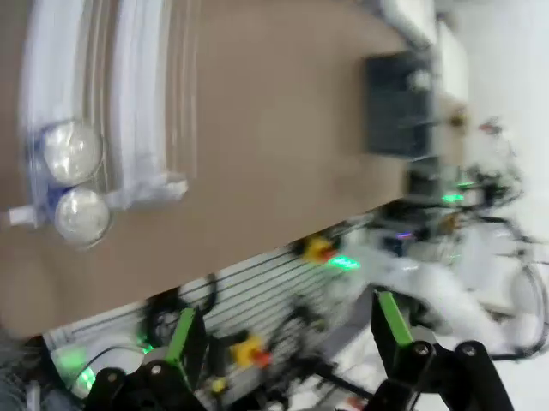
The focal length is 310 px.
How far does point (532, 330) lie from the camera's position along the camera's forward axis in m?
0.605

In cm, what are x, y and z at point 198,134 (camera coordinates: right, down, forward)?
(-12.2, -12.9, 43.7)

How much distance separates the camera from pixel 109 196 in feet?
1.144

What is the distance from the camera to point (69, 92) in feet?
0.916

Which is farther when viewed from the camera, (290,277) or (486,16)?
(486,16)

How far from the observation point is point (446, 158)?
230.4 cm

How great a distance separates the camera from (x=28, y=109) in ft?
0.808

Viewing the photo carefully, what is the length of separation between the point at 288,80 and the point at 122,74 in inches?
12.85

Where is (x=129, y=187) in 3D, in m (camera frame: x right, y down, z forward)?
(-0.194, -0.043, 0.363)

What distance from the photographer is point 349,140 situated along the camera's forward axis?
0.755 metres

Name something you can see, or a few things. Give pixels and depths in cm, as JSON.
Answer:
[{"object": "blurred rails", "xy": [136, 93], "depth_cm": 34.6}]

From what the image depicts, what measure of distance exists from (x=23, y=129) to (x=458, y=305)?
3.273 ft

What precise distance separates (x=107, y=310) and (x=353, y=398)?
959 mm

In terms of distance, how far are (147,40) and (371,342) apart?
1322 mm

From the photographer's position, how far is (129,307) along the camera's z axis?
53.9cm

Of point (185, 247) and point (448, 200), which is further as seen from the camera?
point (448, 200)

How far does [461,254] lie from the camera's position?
8.523 ft

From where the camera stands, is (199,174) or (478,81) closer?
(199,174)
